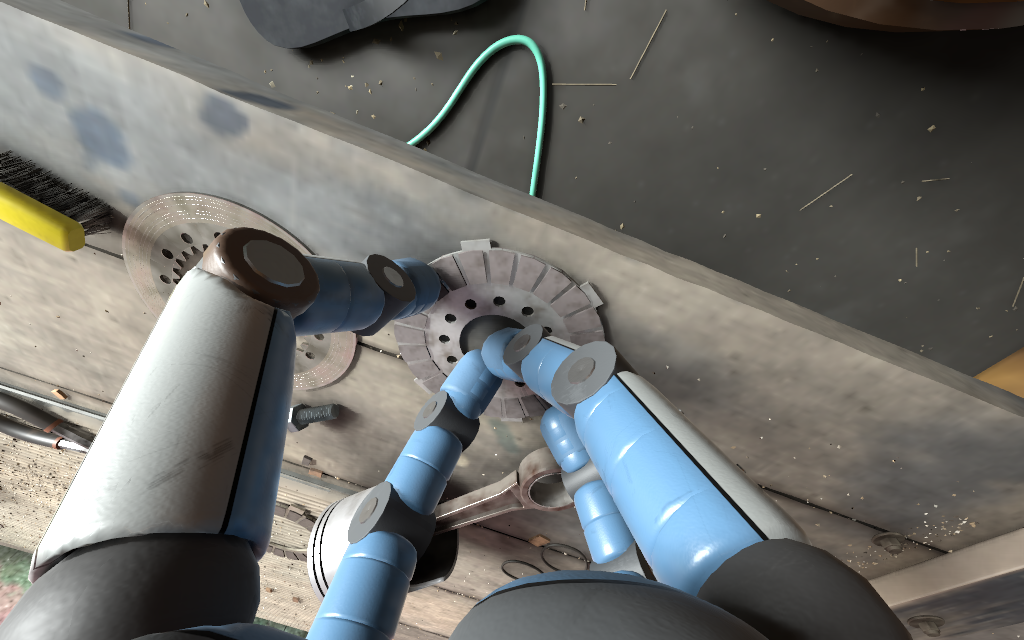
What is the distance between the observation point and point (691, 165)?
0.340 metres

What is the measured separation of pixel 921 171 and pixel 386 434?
18.72 inches

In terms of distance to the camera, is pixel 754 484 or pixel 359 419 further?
pixel 359 419

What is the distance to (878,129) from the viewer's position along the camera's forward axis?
307mm

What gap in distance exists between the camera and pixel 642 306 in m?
0.156

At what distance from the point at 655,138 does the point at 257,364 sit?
358 millimetres

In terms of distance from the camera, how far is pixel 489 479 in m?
0.245

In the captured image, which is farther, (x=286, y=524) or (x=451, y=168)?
(x=286, y=524)

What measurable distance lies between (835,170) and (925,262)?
14.2 centimetres

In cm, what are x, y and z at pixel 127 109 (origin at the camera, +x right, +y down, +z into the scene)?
(-14.0, -7.7, 13.7)

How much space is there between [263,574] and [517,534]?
312 millimetres

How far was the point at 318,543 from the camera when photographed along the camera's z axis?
0.715ft

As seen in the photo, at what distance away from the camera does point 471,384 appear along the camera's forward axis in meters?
0.158

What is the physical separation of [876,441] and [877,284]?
29.2cm

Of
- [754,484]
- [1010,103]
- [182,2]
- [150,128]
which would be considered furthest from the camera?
[182,2]

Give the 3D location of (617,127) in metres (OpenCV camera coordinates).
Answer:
(0.093, -0.169, 0.330)

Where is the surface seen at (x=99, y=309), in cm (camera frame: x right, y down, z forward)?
(-22.0, -0.6, 20.1)

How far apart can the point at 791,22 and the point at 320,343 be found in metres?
0.389

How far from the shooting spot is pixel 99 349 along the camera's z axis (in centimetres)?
22.1

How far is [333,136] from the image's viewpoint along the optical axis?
133 mm

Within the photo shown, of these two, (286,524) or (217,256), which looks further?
(286,524)

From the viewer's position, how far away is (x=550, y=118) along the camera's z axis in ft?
1.094

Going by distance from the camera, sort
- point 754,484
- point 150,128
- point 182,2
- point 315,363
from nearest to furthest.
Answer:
point 754,484 < point 150,128 < point 315,363 < point 182,2
